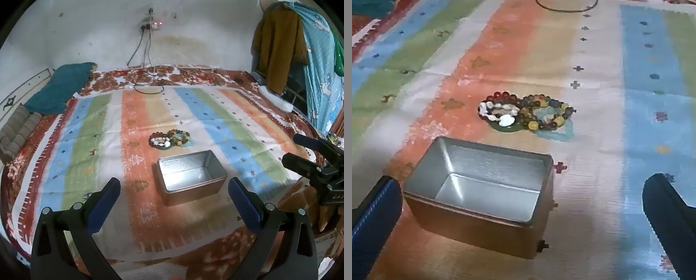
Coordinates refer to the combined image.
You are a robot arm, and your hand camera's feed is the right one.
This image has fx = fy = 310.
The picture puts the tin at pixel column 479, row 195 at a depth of 36.3 cm.
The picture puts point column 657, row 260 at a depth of 28.3 cm.
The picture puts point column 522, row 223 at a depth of 26.5 cm.
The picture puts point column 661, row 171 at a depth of 36.5 cm.
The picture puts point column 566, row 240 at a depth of 31.4 cm.
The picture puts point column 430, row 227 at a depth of 31.9 cm.
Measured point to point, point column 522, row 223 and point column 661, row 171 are 20.7 cm apart.
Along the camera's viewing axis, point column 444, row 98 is 49.7 cm out.
